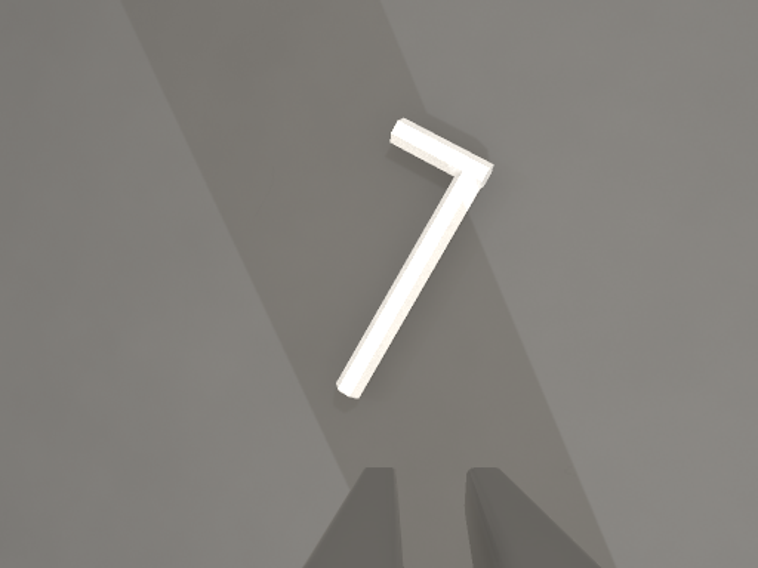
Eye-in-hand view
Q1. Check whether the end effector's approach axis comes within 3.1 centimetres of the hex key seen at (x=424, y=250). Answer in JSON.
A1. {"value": true}

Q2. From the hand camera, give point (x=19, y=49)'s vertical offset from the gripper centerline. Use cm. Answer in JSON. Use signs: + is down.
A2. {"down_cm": -7}

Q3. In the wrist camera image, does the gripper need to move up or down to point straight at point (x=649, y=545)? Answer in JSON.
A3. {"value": "down"}

